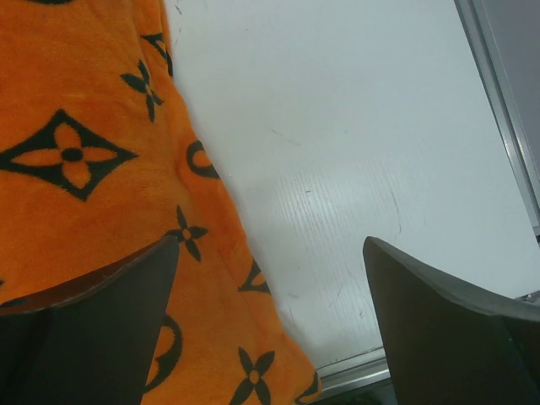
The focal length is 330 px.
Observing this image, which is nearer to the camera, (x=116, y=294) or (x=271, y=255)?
(x=116, y=294)

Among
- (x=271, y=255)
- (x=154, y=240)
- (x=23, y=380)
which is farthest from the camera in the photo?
(x=271, y=255)

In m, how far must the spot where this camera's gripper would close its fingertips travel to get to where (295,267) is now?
0.205

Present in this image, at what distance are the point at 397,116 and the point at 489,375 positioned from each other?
0.328 metres

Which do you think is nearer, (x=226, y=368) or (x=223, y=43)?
(x=226, y=368)

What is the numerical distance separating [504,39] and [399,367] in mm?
406

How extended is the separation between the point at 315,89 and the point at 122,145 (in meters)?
0.212

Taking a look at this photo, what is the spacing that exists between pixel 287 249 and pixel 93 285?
0.879 ft

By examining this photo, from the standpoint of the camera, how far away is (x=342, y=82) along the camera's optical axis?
350 millimetres

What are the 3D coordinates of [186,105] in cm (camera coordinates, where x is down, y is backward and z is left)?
(-10.7, -34.6, 8.9)

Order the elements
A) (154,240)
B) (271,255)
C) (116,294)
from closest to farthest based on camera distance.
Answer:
(116,294), (154,240), (271,255)

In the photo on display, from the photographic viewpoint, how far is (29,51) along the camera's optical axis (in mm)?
195

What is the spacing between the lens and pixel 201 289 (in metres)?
0.247

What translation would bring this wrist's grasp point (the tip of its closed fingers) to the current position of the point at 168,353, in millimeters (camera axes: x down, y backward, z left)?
(75, -58, 64)

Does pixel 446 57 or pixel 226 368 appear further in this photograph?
pixel 446 57

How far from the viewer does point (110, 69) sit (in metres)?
0.234

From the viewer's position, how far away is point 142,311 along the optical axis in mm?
111

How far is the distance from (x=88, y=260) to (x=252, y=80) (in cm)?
24.5

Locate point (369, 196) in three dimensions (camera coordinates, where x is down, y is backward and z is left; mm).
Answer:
(-12, -349, -105)

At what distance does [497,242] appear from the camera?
0.352 metres

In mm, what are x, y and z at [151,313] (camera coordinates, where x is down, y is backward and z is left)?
(39, -119, 43)

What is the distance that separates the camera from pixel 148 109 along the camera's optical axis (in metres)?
0.265

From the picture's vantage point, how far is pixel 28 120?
186mm

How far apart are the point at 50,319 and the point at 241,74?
1.072ft

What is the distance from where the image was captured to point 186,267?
0.246m

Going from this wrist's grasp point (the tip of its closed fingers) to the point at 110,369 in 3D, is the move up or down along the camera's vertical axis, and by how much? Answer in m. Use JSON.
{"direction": "down", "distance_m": 0.027}

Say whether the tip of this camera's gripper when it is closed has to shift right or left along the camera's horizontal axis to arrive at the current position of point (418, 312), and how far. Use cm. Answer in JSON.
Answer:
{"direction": "right", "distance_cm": 4.4}
